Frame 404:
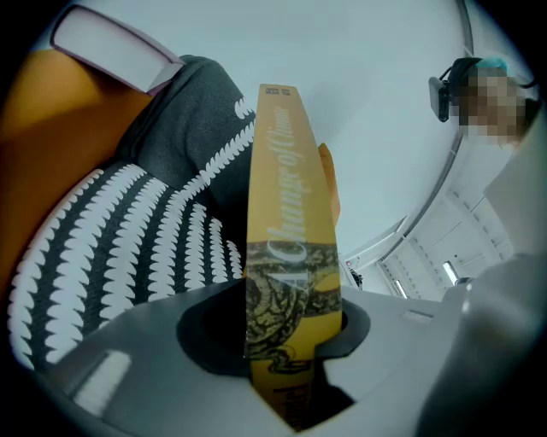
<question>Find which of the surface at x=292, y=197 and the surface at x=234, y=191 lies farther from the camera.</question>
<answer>the surface at x=234, y=191</answer>
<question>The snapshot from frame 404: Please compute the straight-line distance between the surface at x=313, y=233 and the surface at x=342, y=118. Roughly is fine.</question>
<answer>551 millimetres</answer>
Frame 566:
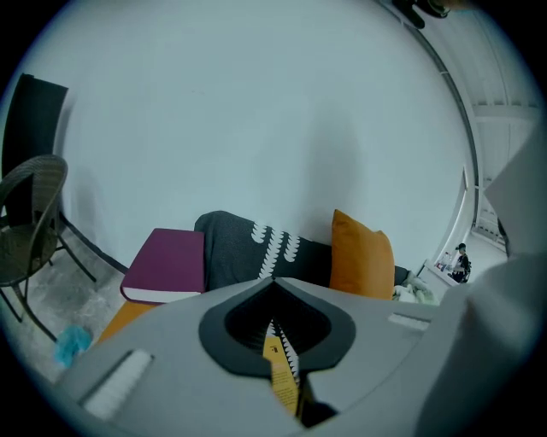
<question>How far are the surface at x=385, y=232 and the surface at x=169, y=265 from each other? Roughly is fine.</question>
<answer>892 millimetres</answer>
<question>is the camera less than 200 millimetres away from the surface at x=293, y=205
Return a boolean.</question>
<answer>false</answer>
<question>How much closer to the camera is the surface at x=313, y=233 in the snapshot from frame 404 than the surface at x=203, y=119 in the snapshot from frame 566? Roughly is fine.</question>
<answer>257 millimetres</answer>
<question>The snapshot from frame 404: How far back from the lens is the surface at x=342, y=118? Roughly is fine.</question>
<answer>385 millimetres</answer>
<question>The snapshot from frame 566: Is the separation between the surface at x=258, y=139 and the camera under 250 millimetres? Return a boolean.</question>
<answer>false</answer>
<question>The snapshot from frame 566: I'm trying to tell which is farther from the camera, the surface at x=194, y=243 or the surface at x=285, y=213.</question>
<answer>the surface at x=285, y=213</answer>
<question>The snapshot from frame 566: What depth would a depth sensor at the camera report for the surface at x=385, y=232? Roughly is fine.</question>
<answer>568 millimetres</answer>
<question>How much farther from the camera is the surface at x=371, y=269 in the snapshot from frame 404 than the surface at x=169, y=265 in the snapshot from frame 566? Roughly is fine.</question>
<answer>3838 millimetres</answer>
